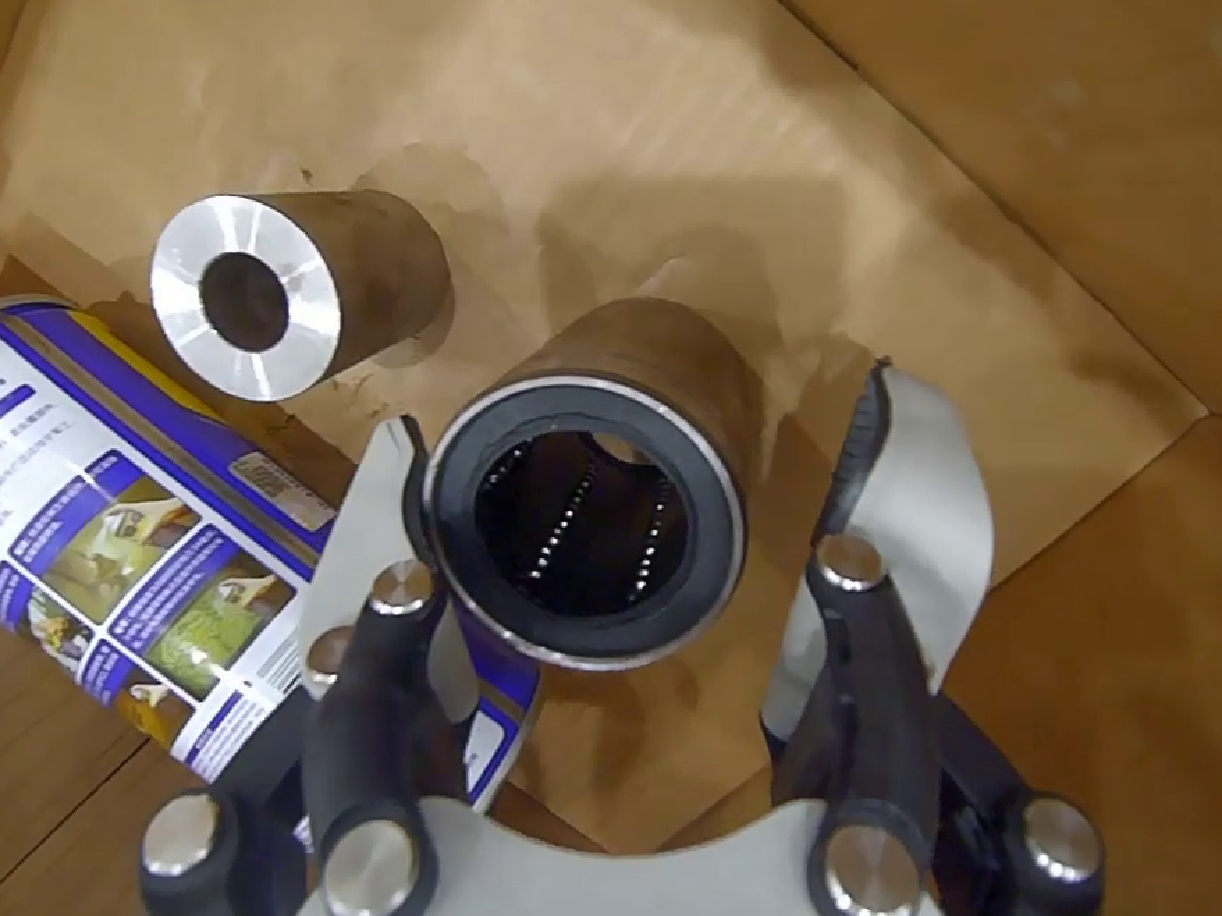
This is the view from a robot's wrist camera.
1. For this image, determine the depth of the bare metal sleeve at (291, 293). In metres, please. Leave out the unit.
0.118
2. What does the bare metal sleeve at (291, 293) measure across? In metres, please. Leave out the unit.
0.037
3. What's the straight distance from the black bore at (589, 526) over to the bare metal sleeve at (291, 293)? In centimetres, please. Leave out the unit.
6.8
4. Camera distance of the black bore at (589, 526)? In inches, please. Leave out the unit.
4.9
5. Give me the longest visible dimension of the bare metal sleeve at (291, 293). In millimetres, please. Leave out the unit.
61
